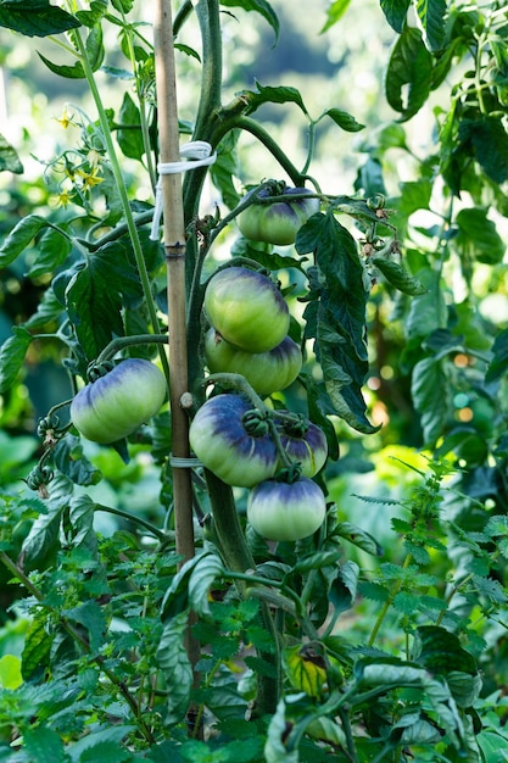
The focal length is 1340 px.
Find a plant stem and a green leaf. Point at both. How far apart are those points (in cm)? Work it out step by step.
Plant stem: pixel (122, 191), depth ≈ 113.1 cm
Green leaf: pixel (338, 316), depth ≈ 107.9 cm
Difference in the image plane ≈ 20.9 cm
Depth difference = 113.1 - 107.9 = 5.2 cm
Total distance = sqrt(difference in the image plane^2 + depth difference^2) = sqrt(20.9^2 + 5.2^2) = 21.5 cm
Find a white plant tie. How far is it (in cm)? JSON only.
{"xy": [191, 162], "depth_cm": 106.9}
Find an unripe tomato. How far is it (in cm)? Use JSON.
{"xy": [255, 363], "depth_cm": 107.6}
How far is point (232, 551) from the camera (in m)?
1.107
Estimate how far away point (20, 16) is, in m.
1.076
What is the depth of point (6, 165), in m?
1.263
